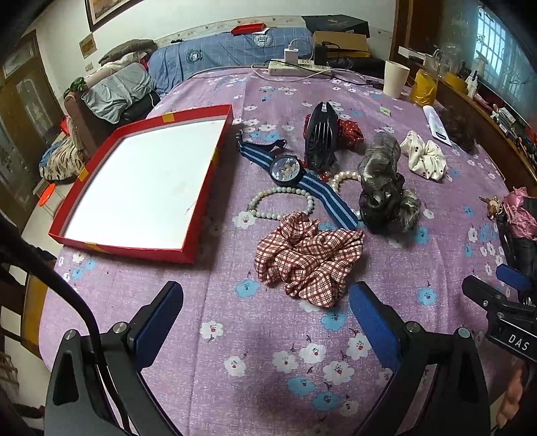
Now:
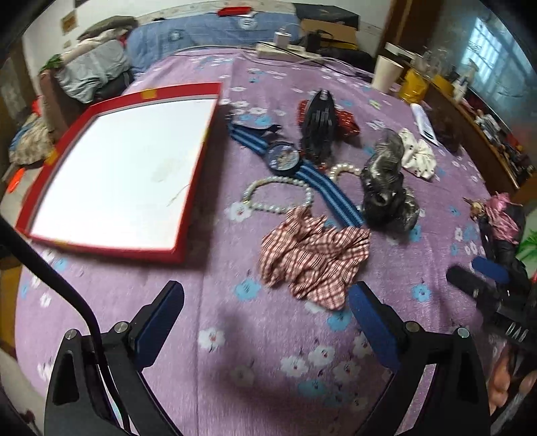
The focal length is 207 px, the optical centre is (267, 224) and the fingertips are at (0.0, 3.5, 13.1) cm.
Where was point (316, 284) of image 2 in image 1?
[305, 282]
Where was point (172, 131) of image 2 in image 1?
[188, 151]
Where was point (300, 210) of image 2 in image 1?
[294, 215]
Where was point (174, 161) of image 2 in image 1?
[188, 178]
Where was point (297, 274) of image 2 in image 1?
[287, 272]
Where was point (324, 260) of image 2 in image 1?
[314, 260]
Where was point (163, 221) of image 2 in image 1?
[177, 227]
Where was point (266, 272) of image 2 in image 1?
[261, 271]
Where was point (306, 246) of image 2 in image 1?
[299, 248]
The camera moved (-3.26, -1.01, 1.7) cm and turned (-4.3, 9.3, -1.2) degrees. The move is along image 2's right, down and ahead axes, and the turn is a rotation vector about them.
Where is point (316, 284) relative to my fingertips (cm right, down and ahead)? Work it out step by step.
Same point in image 1: (305, 282)
Lens distortion: small
Corrected for the turn = (305, 282) rotated by (4.3, -9.3, 1.2) degrees = (270, 265)
Parallax in x = 270 - 316 = -46 px
Pixels from centre = 270 - 267 = 3 px
Depth = (focal length * move right - pixels from centre * move ahead) / parallax = (207 * (-3.26) - 3 * 1.7) / (-46) = (-674.82 - 5.1) / (-46) = -679.92 / (-46) = 14.8 cm
Right of the camera ≈ 3.7 cm
Down from the camera ≈ 4.5 cm
Offset = (right, down, depth) - fingertips = (3.7, 4.5, 14.8) - (0.0, 3.5, 13.1) = (3.7, 1.0, 1.7) cm
Would the fingertips close on that exact spot? maybe
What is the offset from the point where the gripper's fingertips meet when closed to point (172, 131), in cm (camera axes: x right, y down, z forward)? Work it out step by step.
Same point in image 1: (188, 151)
Lens distortion: too large to triangulate
Depth by eye ≈ 23.1 cm
Right of the camera ≈ -12.5 cm
Down from the camera ≈ -12.3 cm
Offset = (right, down, depth) - fingertips = (-12.5, -12.3, 23.1) - (0.0, 3.5, 13.1) = (-12.5, -15.8, 10.0) cm
Would the fingertips close on that exact spot? no
